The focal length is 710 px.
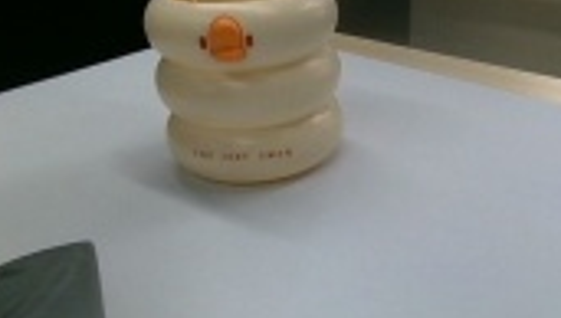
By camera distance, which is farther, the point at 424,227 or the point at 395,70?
the point at 395,70

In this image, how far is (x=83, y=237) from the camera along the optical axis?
367 millimetres

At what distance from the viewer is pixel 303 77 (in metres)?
0.379

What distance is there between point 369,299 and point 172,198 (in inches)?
5.69

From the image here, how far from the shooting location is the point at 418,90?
0.508 metres

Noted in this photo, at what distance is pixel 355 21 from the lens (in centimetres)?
141.1

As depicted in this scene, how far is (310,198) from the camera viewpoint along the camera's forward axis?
37.6cm

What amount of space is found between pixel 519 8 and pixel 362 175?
53.37 inches

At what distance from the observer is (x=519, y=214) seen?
1.105ft

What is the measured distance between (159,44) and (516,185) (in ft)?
0.657

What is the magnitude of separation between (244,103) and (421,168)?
0.341 feet

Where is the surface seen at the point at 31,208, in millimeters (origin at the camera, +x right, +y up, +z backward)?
(-132, -27, -404)

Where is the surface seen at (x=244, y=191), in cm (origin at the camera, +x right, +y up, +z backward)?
(-1.8, -1.8, -39.2)

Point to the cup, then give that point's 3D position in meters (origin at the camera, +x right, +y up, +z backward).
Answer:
(247,80), at (-0.015, 0.039, -0.369)

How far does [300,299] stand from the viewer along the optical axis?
296mm

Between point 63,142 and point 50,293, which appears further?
point 63,142

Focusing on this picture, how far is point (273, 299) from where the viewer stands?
299 millimetres

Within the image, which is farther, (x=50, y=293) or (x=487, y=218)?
(x=487, y=218)
